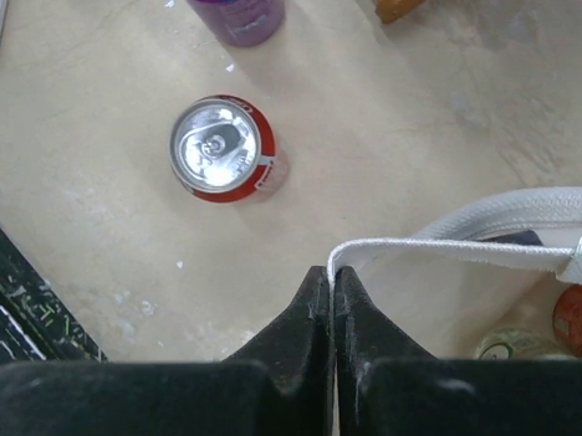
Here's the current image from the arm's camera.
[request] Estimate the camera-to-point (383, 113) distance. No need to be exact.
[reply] around 39 cm
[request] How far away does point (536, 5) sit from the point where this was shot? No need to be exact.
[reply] around 38 cm
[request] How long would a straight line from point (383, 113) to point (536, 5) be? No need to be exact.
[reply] around 15 cm
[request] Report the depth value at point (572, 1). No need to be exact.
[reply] around 38 cm
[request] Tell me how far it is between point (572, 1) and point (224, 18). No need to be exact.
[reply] around 28 cm
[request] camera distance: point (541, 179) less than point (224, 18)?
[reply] no
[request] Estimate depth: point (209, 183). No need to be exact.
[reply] around 29 cm
